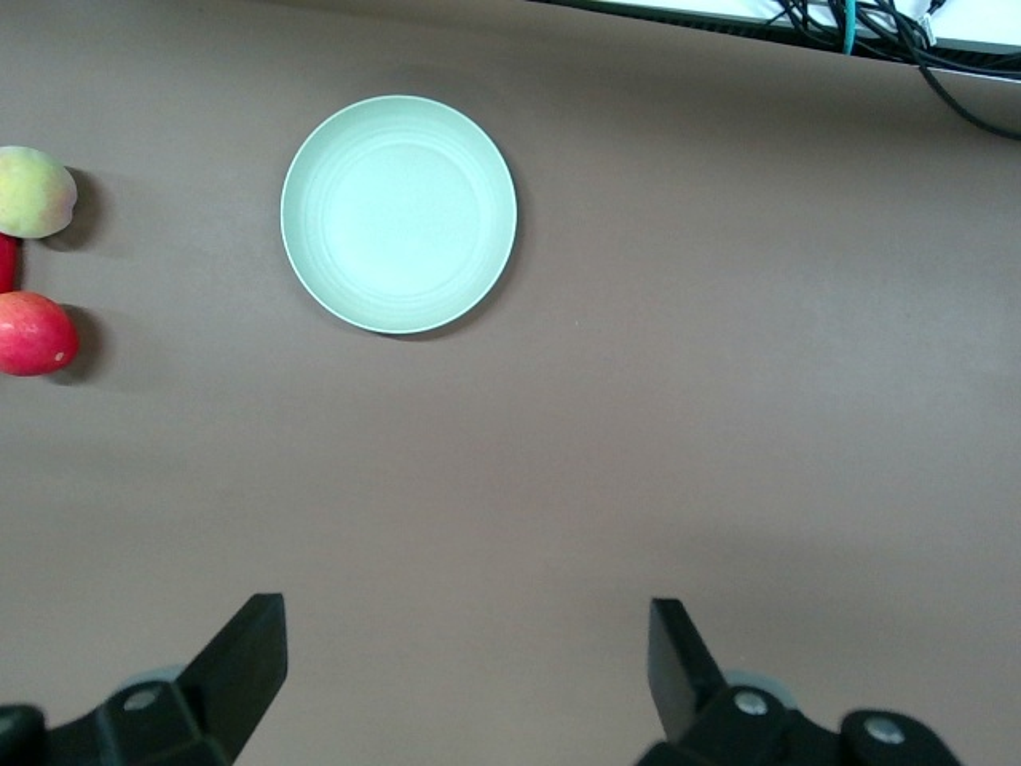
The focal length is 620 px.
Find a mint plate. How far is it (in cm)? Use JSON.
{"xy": [399, 216], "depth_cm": 60.8}
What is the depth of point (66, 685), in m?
0.641
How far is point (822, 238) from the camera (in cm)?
60.6
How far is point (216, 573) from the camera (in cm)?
63.3
